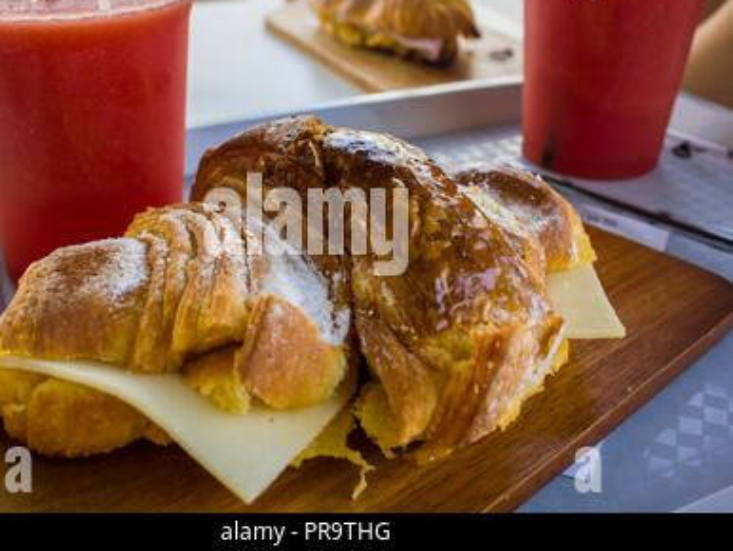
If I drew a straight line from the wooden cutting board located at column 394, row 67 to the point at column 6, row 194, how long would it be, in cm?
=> About 38.0 cm.
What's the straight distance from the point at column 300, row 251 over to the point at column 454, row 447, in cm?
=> About 8.9 cm.
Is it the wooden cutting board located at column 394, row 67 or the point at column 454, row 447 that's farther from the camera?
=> The wooden cutting board located at column 394, row 67.
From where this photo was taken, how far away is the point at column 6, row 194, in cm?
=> About 46.9 cm.
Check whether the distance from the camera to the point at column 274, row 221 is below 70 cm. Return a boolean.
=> True
